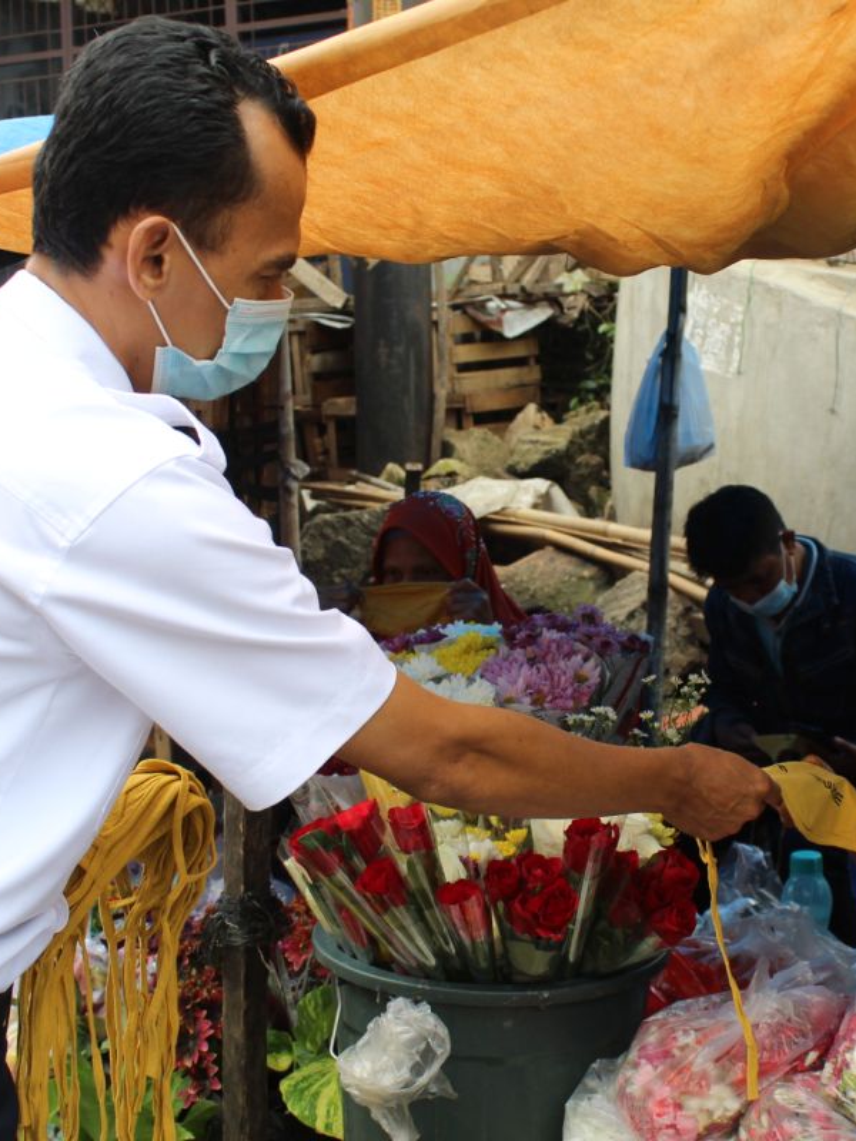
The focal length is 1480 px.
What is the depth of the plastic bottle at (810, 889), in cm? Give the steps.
Edges: (818, 850), (818, 926)
Physical size ≈ 16.0 cm
Size in the image = 926 − 850 = 76 px
Distance = focal length × physical size / size in the image = 1480 × 16.0 / 76 = 311.6 cm
